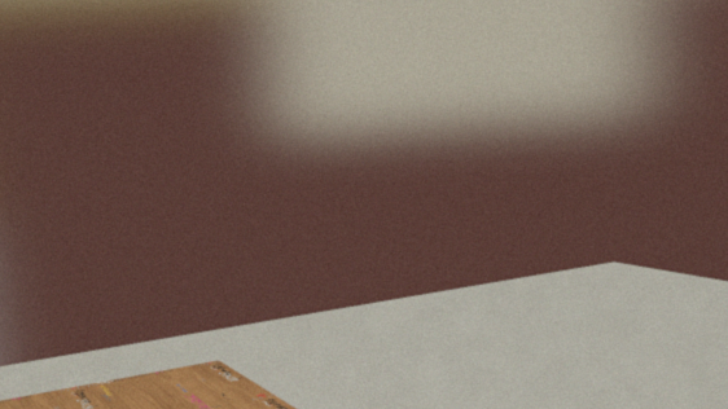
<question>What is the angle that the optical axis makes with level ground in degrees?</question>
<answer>6°.</answer>
